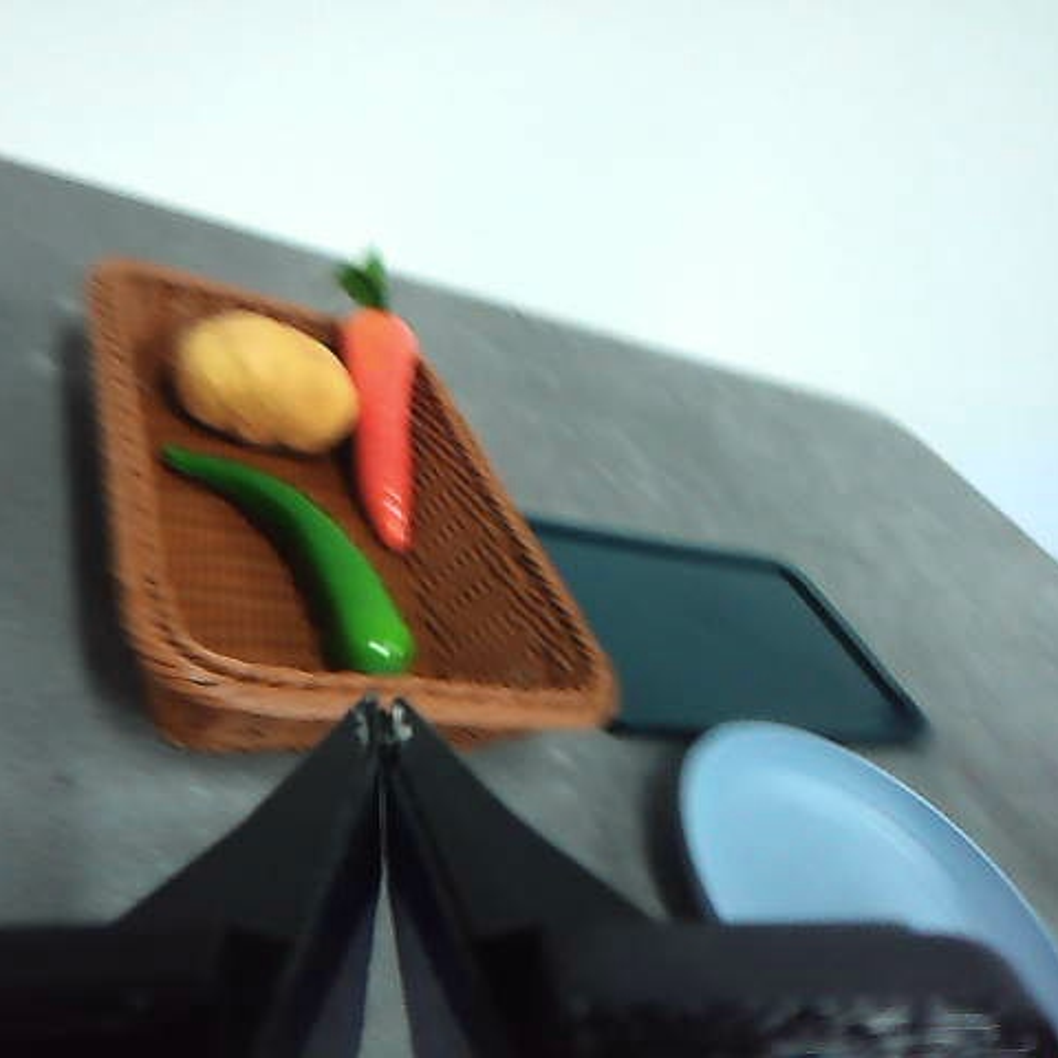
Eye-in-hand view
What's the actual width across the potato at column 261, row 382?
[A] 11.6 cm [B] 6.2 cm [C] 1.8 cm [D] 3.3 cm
[B] 6.2 cm

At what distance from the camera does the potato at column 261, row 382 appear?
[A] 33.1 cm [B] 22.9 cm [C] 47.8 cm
[C] 47.8 cm

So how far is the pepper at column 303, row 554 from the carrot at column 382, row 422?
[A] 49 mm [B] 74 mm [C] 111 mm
[C] 111 mm

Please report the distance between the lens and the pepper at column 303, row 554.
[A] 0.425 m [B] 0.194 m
[A] 0.425 m

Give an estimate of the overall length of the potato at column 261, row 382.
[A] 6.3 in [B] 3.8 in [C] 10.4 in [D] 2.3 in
[B] 3.8 in

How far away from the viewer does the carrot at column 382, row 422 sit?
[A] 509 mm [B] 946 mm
[A] 509 mm

